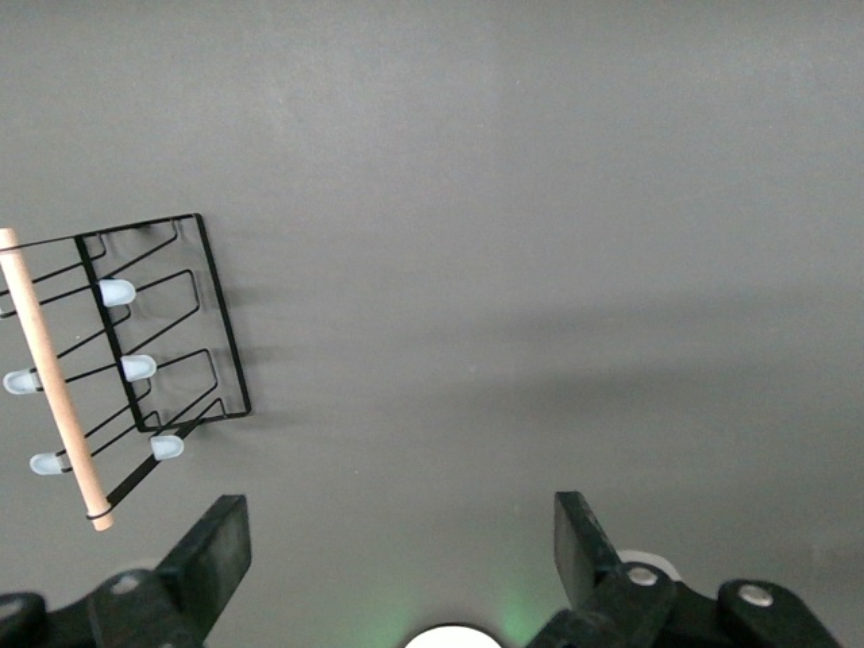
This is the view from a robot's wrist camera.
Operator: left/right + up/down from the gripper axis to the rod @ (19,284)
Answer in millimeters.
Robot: It's 294 mm to the left and 76 mm up in the gripper's frame.
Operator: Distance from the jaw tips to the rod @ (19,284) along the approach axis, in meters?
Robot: Around 0.221 m forward.
